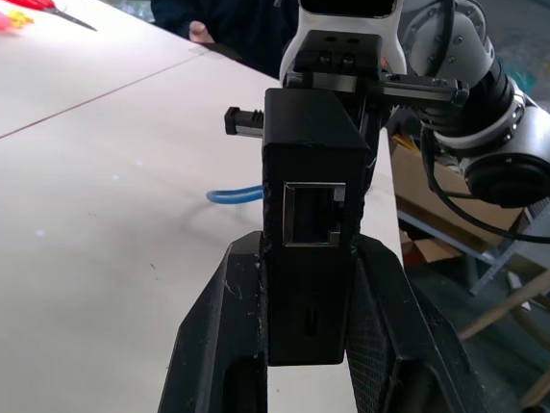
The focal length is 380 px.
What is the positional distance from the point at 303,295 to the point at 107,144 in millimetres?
308

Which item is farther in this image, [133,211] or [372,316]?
[133,211]

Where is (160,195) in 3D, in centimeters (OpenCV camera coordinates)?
(-9.4, -0.8, 31.0)

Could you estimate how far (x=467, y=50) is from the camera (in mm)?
234

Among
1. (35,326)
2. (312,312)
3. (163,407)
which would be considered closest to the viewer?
(163,407)

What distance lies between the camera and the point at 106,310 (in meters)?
0.211

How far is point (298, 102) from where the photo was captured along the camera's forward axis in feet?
0.321

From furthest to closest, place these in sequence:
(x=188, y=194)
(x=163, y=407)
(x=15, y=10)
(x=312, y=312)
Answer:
(x=15, y=10) > (x=188, y=194) > (x=312, y=312) > (x=163, y=407)

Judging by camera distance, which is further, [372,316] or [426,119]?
[426,119]

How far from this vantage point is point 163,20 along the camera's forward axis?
893 mm

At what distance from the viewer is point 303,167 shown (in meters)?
0.076

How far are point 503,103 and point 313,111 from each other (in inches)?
8.95

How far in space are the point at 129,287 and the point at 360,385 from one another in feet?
0.615

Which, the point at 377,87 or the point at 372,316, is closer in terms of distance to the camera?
the point at 372,316

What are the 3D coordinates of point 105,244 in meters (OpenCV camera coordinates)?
(-0.112, 0.025, 0.249)

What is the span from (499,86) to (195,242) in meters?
0.235

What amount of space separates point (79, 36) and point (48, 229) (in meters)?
0.390

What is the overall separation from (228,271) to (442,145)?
10.39 inches

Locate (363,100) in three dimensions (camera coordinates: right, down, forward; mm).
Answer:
(36, -43, 156)

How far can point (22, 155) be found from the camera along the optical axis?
0.285 metres

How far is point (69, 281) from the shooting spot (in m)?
0.217

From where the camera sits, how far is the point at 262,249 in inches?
3.22

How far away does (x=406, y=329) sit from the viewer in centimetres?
6.4
